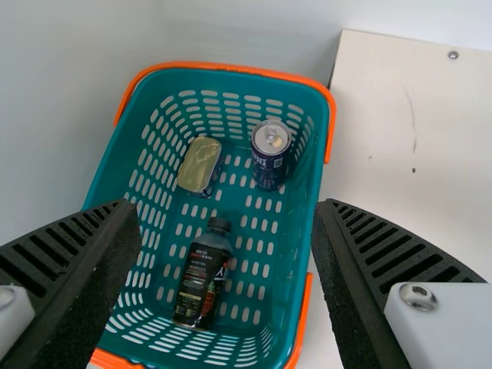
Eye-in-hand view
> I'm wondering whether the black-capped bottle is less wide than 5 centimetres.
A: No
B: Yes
A
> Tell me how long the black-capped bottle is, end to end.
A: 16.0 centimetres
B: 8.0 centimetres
A
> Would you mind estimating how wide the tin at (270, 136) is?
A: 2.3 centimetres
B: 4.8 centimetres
B
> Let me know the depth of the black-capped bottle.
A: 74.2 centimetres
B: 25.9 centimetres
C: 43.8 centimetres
C
